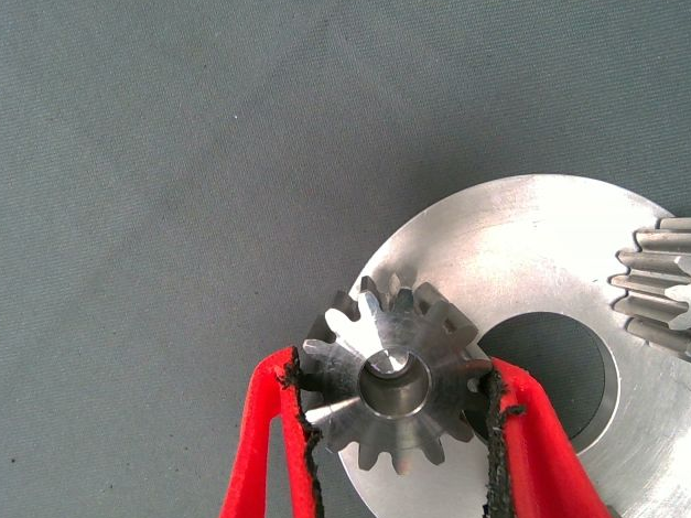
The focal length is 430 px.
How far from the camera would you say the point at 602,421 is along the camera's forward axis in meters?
0.136

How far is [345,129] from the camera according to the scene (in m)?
0.138

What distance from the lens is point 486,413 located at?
9.1 cm

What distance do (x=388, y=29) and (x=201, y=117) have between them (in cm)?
6.6

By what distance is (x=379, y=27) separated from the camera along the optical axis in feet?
0.443

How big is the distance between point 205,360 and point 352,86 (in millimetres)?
103

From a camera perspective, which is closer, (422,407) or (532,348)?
(422,407)

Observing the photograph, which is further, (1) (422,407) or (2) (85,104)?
(2) (85,104)

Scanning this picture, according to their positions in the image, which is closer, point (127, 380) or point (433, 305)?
point (433, 305)

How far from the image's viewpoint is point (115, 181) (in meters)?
0.144

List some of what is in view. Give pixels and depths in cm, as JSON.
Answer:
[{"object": "shiny carrier pin", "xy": [392, 366], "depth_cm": 9.3}]

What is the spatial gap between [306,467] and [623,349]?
0.111 meters

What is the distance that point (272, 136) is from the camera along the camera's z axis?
139 millimetres

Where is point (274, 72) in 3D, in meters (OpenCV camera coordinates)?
(-0.023, -0.060, 0.138)

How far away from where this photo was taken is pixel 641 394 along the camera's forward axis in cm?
13.3

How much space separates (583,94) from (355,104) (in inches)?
2.83

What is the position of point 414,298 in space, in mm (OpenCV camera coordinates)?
(16, 9, 97)

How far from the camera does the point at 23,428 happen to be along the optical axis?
15.3 centimetres
